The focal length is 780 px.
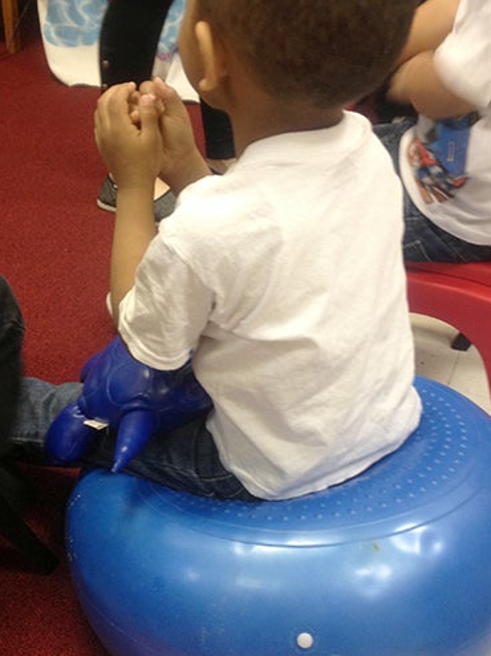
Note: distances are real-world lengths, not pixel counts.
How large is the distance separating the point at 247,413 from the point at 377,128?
65 centimetres

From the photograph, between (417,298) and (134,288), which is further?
(417,298)

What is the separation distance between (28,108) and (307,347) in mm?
1916

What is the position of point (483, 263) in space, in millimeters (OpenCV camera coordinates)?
(333, -89, 1113)

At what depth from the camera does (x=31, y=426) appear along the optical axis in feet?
3.27

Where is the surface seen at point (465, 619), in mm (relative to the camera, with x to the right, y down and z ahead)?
(205, 272, 729)

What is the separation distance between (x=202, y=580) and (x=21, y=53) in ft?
8.10

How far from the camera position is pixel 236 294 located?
2.12 ft

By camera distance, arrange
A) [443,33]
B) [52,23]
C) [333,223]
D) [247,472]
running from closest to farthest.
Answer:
[333,223] < [247,472] < [443,33] < [52,23]

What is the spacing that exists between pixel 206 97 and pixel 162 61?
6.43ft

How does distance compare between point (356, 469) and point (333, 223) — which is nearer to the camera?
point (333, 223)

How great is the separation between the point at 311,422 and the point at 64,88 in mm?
2069

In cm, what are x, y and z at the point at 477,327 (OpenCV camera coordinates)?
(33, 0, 111)

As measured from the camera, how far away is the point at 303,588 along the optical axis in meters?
0.71

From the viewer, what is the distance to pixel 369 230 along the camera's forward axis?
69 centimetres

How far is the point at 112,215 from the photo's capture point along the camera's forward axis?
179 centimetres

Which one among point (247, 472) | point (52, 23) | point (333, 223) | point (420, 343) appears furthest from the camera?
point (52, 23)

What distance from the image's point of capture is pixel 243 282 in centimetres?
64

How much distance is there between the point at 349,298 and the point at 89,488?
14.6 inches

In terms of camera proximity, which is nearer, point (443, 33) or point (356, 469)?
point (356, 469)

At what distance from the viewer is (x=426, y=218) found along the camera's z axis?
3.59 ft

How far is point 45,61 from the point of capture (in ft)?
8.84

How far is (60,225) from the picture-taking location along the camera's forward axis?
5.71 ft
